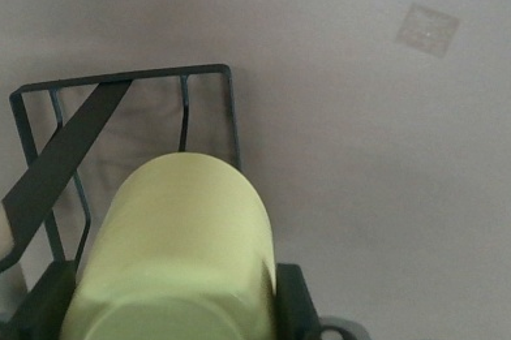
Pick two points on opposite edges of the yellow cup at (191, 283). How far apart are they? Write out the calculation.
Actual span ≈ 5.4 cm
Endpoints: (80, 283), (274, 283)
Span in the image = 274 − 80 = 194 px
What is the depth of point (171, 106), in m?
0.305
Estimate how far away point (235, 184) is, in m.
0.185
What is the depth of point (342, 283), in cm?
34.1
